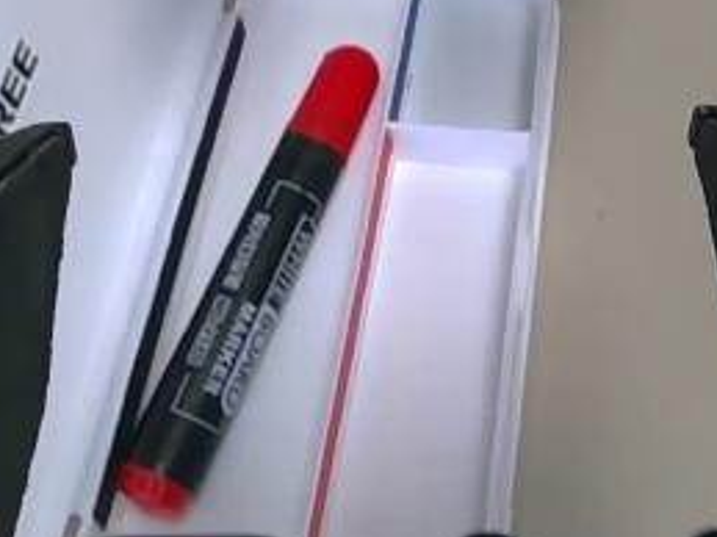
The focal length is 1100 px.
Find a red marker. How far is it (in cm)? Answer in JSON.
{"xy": [250, 283], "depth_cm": 25.2}
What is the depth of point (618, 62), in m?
0.290
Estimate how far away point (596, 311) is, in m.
0.253
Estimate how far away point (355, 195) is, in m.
0.273
